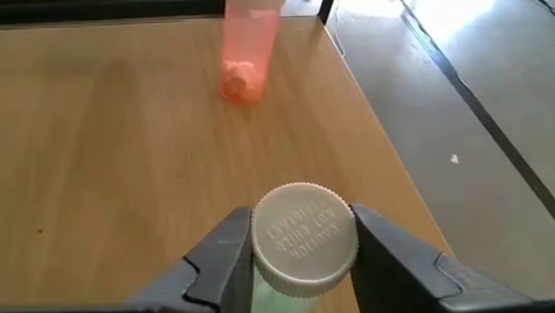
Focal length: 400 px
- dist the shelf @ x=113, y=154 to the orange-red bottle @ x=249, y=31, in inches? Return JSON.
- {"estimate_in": 3.1}
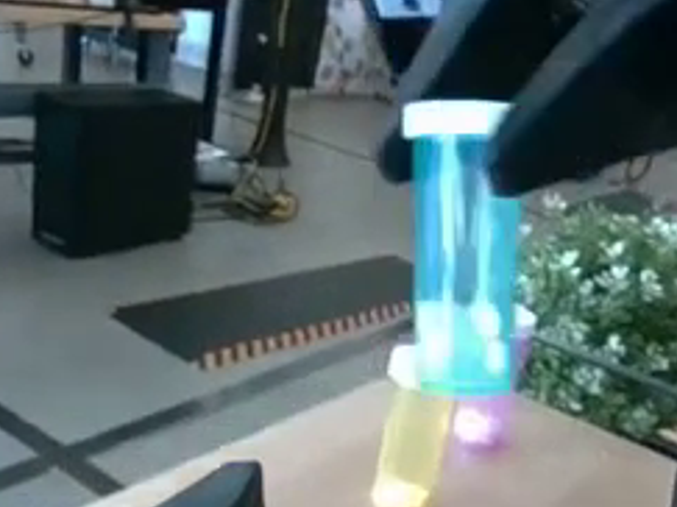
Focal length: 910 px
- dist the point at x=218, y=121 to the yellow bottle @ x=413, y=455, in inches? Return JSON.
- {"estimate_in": 187.4}
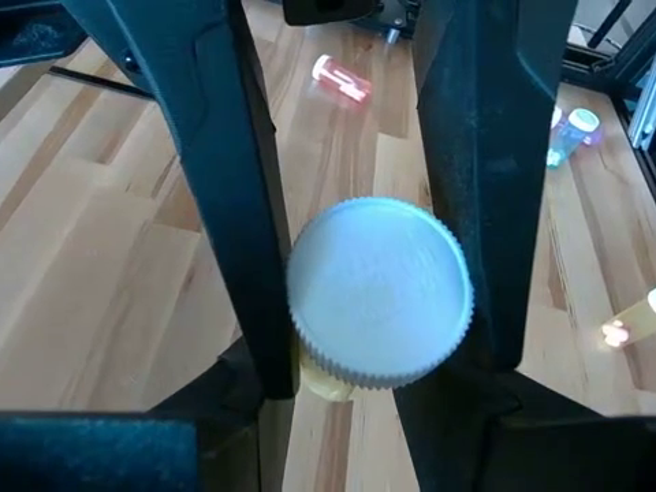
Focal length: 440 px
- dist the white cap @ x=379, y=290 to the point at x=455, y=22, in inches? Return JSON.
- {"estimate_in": 1.6}
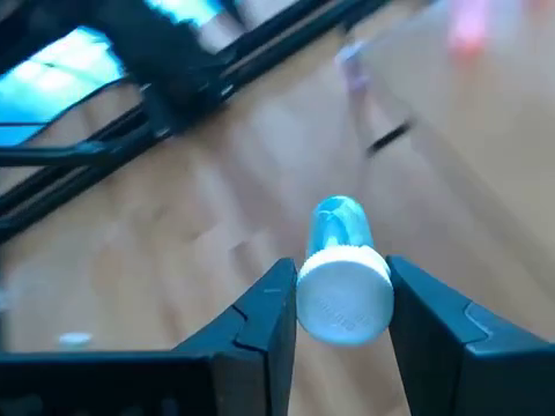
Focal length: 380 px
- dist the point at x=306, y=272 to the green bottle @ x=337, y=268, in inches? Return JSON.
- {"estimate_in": 0.3}
